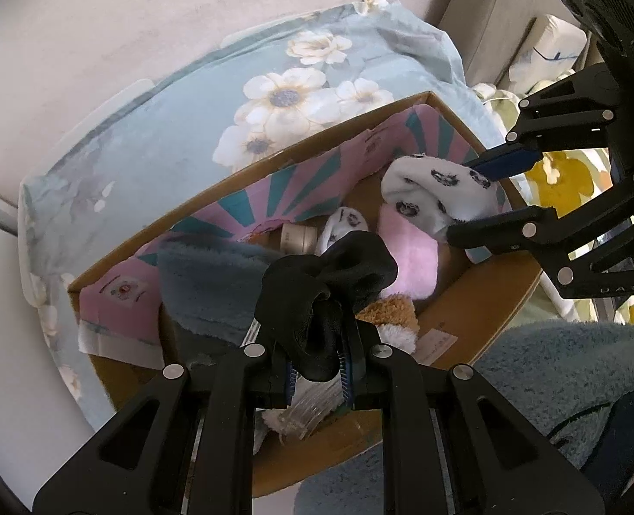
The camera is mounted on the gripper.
Query: Find the distance between the point at <470, 264> and the point at <118, 122>. Measure in inches. Number only.
Result: 19.8
Query: The point at <321, 357> vs the point at <334, 121>, which is nearer the lens?
Result: point at <321, 357>
Query: Distance of the point at <421, 109> relative to the point at <334, 121> (inches)? Number only.
Result: 5.1
Query: Estimate the camera's range to the point at <421, 109>. Measure in inches. Number only.
Result: 8.8
